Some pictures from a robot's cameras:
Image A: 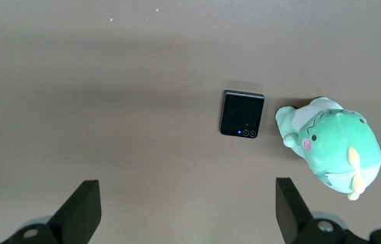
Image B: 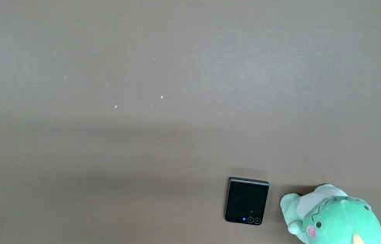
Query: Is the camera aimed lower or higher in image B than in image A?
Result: higher
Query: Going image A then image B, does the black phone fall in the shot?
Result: yes
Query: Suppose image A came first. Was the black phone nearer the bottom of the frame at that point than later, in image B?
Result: no
